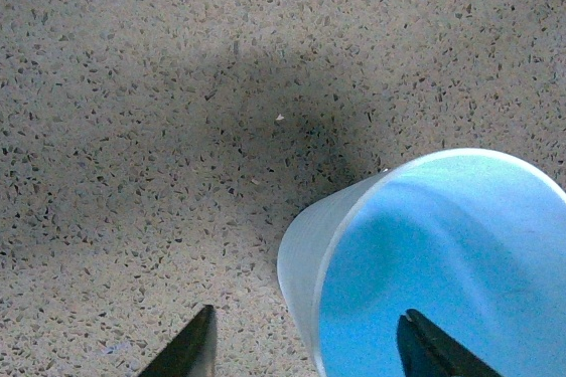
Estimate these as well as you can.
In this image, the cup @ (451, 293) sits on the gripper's right.
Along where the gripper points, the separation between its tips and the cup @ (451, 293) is 0.04 metres.
